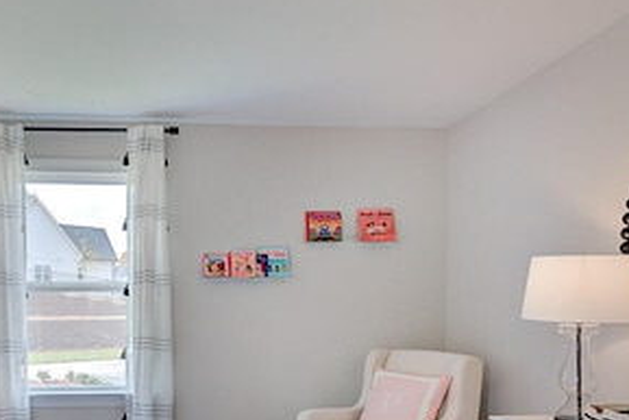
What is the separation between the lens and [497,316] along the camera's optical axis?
316cm

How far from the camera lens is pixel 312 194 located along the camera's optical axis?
355 centimetres

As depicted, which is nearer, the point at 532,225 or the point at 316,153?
the point at 532,225

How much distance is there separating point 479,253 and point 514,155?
1.88ft

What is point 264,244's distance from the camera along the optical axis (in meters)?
3.41

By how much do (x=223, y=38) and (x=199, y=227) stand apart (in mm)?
1291

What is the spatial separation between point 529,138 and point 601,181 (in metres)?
0.53

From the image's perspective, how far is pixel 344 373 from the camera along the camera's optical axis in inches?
135

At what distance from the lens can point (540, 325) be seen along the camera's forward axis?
9.29 ft

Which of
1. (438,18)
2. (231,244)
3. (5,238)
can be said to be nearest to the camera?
(438,18)

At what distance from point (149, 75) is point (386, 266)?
189cm

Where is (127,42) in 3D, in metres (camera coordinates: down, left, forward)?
(-0.71, 0.82, 2.32)

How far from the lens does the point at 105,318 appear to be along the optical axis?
124 inches

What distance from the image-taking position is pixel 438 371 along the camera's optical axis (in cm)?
307

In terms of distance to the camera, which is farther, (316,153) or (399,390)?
(316,153)

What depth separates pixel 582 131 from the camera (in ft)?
8.95

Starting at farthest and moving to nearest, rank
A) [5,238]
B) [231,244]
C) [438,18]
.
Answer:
1. [231,244]
2. [5,238]
3. [438,18]

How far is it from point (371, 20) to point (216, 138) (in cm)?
138

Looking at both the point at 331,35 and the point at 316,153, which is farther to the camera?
the point at 316,153

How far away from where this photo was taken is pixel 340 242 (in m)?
3.55

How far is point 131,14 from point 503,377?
2.55m

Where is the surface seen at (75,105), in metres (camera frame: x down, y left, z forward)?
(-0.59, 1.36, 2.94)

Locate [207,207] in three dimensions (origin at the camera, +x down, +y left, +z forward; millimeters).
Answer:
(-4, 692, 3348)
